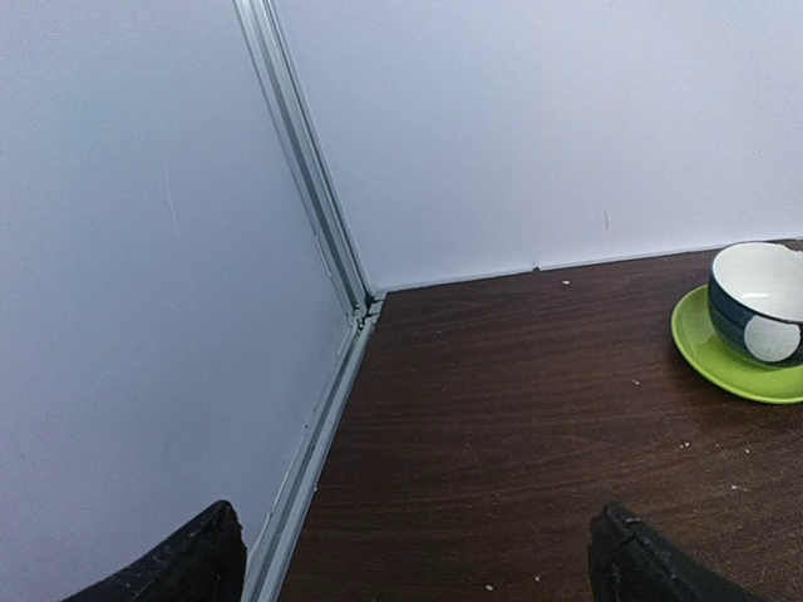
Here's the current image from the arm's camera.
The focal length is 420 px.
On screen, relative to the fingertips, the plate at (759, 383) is higher.
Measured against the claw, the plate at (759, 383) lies right.
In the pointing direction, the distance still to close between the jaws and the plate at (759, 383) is 5.0 in.
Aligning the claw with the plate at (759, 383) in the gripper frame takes 9.7 in right and 2.1 in down.
